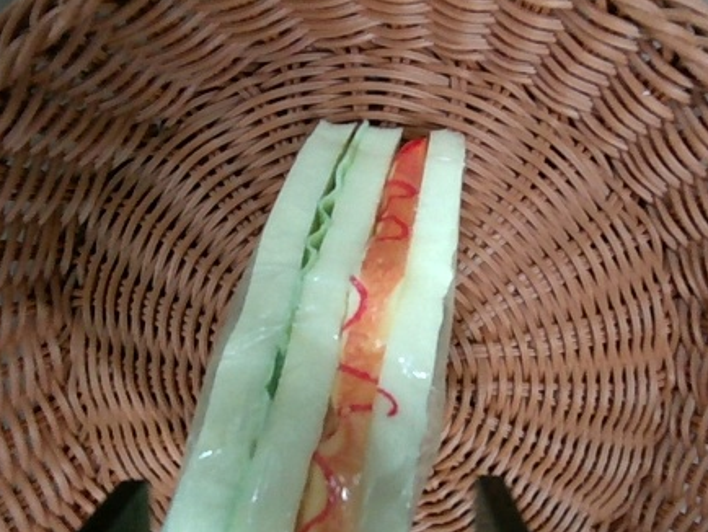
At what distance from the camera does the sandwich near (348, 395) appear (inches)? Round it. Around 5 in.
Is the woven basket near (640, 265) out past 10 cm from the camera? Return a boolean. True
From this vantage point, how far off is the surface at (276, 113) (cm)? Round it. Close to 21 cm.
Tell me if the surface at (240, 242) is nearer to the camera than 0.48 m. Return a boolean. True
